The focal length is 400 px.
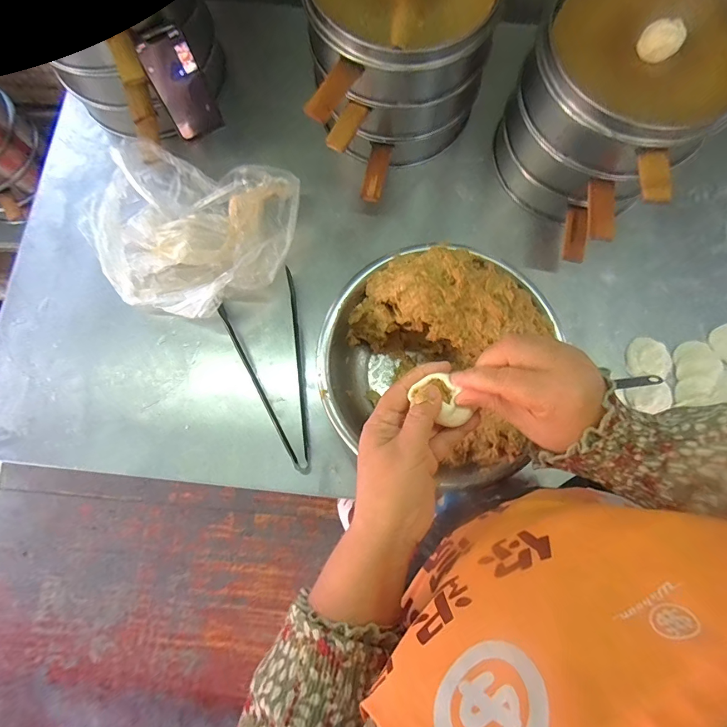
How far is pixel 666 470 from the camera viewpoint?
262 mm

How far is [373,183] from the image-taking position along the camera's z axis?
569 millimetres

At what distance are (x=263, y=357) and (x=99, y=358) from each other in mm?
236

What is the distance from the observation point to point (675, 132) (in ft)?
1.359

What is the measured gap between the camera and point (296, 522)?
1.270 metres

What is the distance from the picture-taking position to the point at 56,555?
49.75 inches

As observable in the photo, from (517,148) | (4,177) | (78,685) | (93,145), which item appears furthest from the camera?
(78,685)

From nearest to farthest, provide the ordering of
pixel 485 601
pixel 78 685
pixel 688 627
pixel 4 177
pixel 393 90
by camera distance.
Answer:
pixel 688 627, pixel 485 601, pixel 393 90, pixel 4 177, pixel 78 685

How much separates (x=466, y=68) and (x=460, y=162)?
133 mm

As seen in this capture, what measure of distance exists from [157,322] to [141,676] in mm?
1204

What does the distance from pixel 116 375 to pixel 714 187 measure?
944 mm

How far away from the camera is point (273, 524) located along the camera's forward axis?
125.6cm

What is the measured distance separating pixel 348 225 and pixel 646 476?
49.0cm

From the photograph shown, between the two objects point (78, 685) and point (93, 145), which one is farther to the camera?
point (78, 685)

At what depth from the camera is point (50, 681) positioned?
3.848 ft

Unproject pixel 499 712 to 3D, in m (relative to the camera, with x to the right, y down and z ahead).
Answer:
(0.057, 0.148, 0.168)

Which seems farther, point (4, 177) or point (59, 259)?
point (4, 177)

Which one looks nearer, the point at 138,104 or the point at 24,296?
the point at 138,104

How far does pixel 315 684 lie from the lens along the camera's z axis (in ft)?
0.811

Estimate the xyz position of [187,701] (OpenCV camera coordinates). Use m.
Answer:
(-0.508, 0.976, 1.144)

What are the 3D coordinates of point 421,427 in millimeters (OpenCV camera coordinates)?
(42, 46, 287)

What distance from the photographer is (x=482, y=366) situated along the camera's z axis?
0.934 feet

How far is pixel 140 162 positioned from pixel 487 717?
723mm
